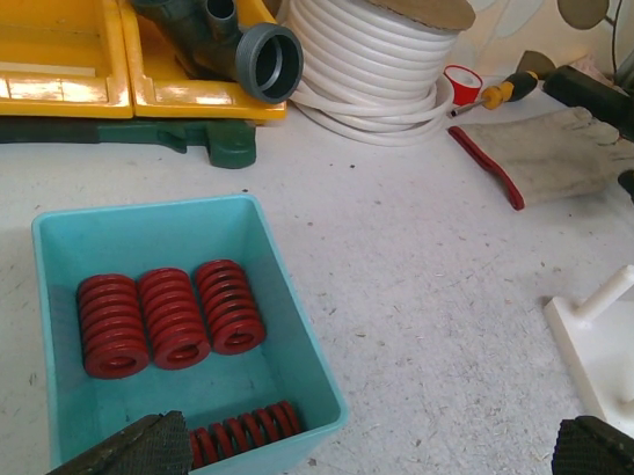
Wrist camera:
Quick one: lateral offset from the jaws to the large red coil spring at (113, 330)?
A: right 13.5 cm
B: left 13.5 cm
B
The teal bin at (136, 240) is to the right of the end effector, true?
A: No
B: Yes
A
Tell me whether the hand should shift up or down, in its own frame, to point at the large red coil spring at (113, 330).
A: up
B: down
B
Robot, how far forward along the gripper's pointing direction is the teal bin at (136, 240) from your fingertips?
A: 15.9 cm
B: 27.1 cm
A
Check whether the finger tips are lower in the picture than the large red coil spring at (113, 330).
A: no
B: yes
B
